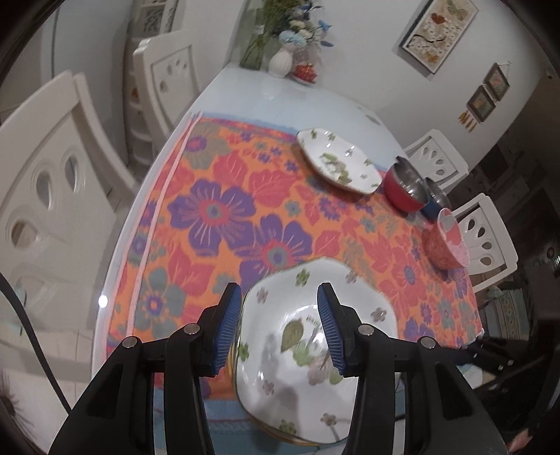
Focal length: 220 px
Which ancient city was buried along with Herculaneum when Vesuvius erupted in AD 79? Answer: Pompeii
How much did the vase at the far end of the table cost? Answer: Can't tell from the photo
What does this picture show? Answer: A black gripper reaches over a white table with a floral cloth, holding flower-patterned white dishes and several cups or bowls, with white chairs around it.
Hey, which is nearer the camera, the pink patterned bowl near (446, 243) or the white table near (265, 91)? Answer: pink patterned bowl
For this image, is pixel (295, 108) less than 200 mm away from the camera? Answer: No
